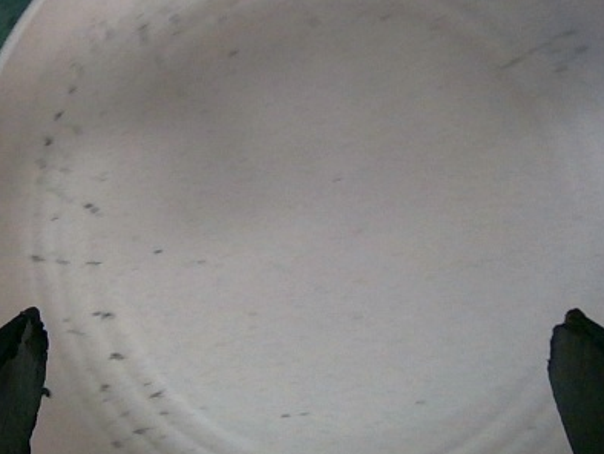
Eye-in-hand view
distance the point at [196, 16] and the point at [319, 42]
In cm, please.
4.0
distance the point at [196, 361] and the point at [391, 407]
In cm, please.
6.5
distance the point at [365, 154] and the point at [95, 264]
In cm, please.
9.2
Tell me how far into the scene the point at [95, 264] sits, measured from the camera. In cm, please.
18.8
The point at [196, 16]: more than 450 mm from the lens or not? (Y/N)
N
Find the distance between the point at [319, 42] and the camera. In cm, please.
19.5
